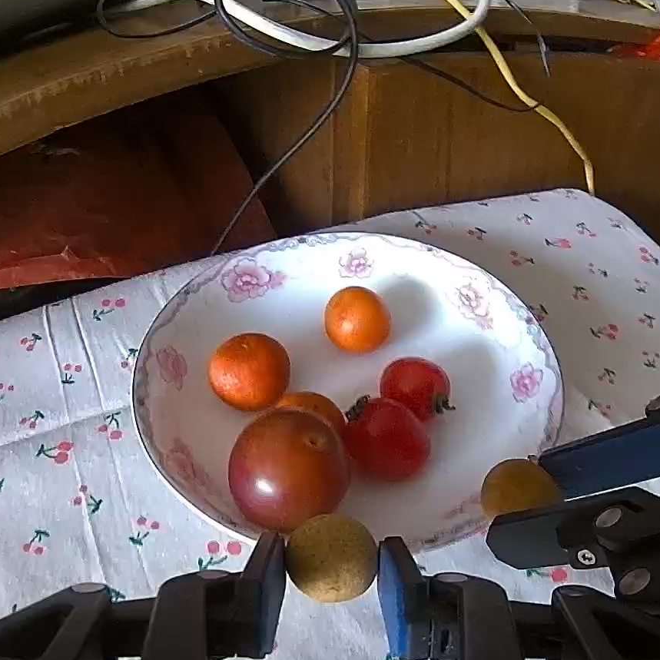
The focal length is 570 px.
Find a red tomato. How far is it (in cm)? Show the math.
Location: (385, 438)
Endpoints: (355, 404), (415, 474)
Size in pixels = √((415 − 355)² + (474 − 404)²) = 92 px
Actual size ≈ 3.7 cm
Depth = focal length × actual size / size in pixels = 570 × 3.7 / 92 = 22.9 cm
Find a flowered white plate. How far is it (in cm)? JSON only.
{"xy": [457, 316], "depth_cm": 28.2}
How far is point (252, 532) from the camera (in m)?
0.189
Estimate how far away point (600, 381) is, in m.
0.275
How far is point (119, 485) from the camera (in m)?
0.235
